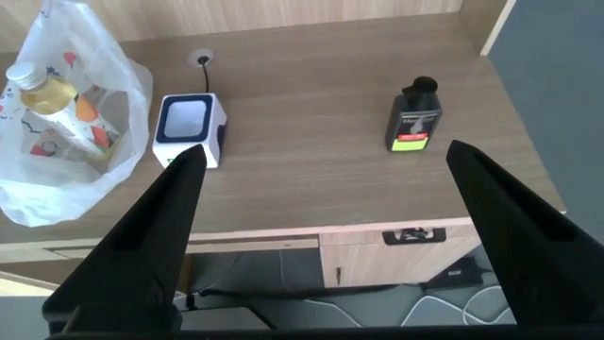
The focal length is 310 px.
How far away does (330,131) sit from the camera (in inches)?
21.06

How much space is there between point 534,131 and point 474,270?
0.745 meters

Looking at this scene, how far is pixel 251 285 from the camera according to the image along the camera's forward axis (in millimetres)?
1092

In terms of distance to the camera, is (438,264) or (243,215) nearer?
(243,215)

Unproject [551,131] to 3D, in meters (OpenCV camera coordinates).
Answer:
(1.102, -0.163, 1.353)

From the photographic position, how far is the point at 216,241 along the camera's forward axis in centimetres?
54.6

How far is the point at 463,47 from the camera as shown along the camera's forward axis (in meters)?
0.618

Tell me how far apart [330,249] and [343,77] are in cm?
33.8

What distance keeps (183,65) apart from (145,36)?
0.465 ft

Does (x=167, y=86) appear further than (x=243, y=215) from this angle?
Yes

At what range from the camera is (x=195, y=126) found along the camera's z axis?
490 mm

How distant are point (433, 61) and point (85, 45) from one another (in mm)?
645

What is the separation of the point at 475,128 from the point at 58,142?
689 millimetres

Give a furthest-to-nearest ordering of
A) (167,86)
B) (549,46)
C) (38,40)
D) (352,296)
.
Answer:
(549,46), (352,296), (167,86), (38,40)

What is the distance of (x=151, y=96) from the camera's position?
0.582 meters

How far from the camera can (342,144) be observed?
1.703 ft

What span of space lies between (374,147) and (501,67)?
1.461 m

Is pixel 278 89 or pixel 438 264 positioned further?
pixel 438 264

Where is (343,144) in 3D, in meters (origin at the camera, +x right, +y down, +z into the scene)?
(0.070, -0.042, 0.520)

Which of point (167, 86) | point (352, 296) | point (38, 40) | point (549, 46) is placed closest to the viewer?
point (38, 40)

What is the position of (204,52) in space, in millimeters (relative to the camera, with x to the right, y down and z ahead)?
(-213, -254, 671)

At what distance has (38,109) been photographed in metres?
0.431

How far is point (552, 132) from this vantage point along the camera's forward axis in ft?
4.428
